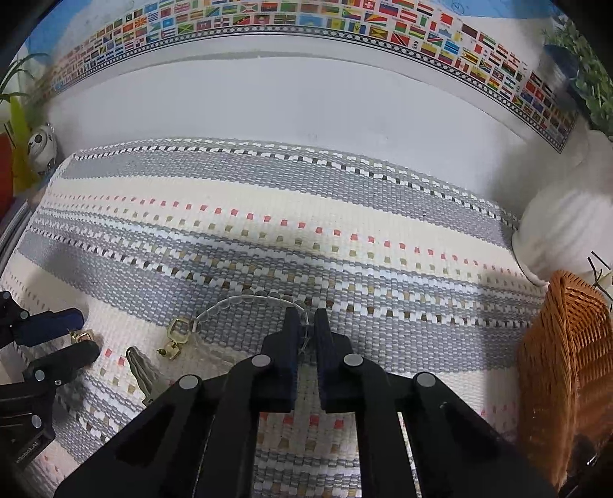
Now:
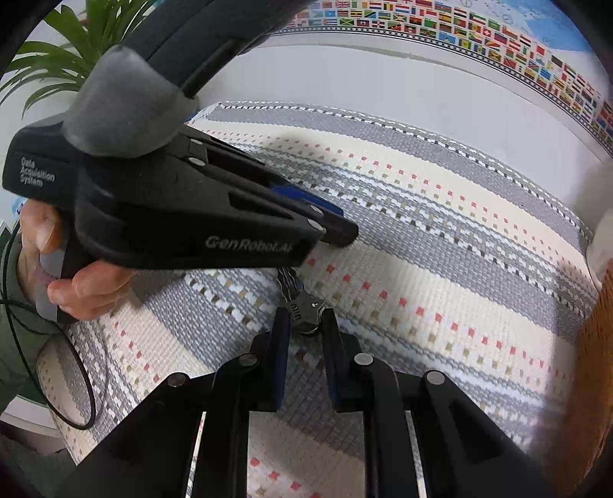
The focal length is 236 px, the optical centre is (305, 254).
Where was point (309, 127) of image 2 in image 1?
[148, 174]
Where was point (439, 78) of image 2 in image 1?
[300, 74]
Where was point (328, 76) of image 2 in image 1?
[169, 101]
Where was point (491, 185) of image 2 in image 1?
[378, 200]
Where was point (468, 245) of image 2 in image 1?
[349, 305]
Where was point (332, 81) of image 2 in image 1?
[173, 106]
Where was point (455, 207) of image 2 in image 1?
[327, 250]
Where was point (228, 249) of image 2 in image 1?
moved
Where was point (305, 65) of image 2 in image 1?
[144, 93]
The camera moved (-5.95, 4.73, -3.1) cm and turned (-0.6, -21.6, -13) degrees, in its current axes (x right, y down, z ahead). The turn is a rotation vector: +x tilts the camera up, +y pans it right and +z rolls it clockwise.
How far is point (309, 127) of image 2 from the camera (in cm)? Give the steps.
In image 1: (148, 174)
Lens distortion: too large to triangulate
Depth by eye ≈ 25.2 cm
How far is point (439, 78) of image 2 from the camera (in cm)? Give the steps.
In image 1: (300, 74)
Lens distortion: too large to triangulate
Depth by eye ≈ 17.1 cm
